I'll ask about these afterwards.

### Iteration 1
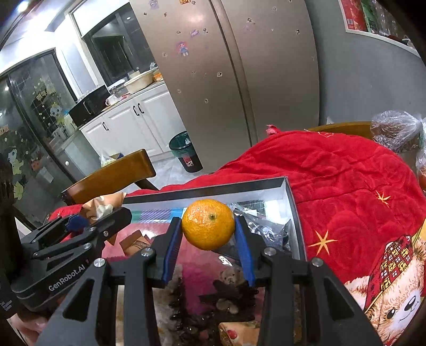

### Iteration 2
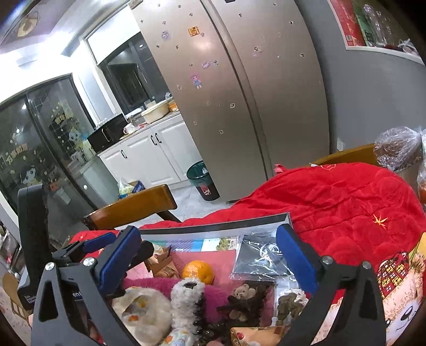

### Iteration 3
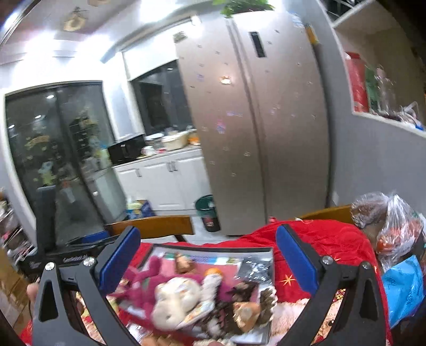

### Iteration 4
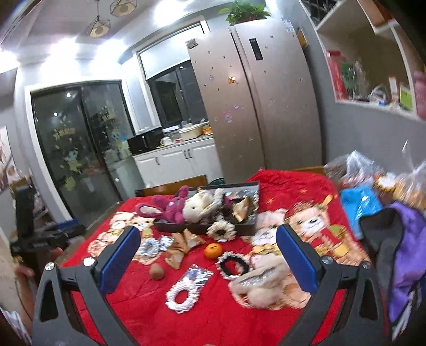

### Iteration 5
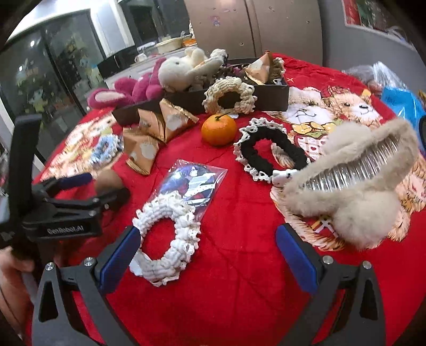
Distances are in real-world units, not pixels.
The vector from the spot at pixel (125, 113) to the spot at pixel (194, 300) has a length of 306 mm.
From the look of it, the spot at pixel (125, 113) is 263 mm from the camera.
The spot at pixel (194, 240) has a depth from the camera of 111 mm.
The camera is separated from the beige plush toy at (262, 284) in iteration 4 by 210 mm.
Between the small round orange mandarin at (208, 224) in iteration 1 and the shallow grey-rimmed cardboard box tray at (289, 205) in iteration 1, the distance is 94 mm.
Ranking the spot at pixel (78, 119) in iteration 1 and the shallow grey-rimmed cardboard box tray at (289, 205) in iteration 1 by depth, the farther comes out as the spot at pixel (78, 119) in iteration 1.
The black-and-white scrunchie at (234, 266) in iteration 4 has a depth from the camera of 311 mm.
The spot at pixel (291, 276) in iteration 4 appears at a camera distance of 233 mm.
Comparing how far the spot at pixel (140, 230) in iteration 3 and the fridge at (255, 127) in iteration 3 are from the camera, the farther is the fridge at (255, 127) in iteration 3.
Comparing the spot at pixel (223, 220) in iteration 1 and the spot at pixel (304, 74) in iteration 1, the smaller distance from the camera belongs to the spot at pixel (223, 220) in iteration 1.
